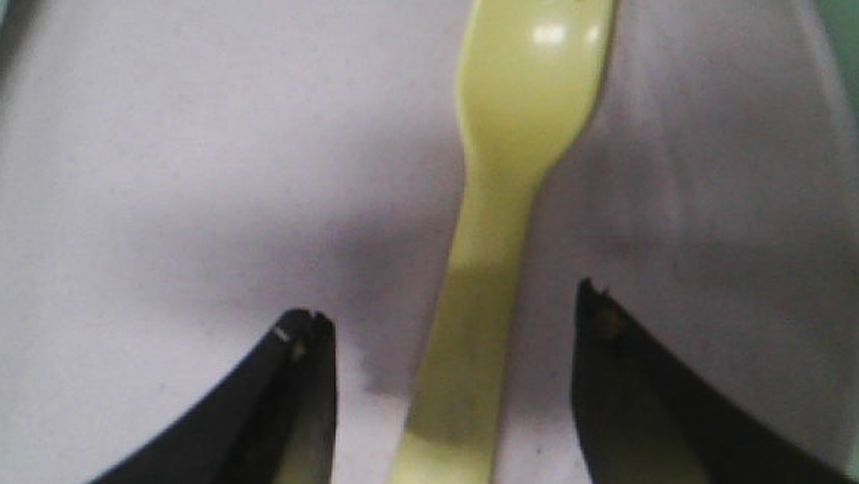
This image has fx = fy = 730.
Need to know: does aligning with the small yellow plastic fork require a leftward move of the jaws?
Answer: no
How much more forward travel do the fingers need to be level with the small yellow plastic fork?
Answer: 3.3 centimetres more.
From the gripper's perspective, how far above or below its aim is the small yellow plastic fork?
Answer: A correction of 4.8 centimetres up.
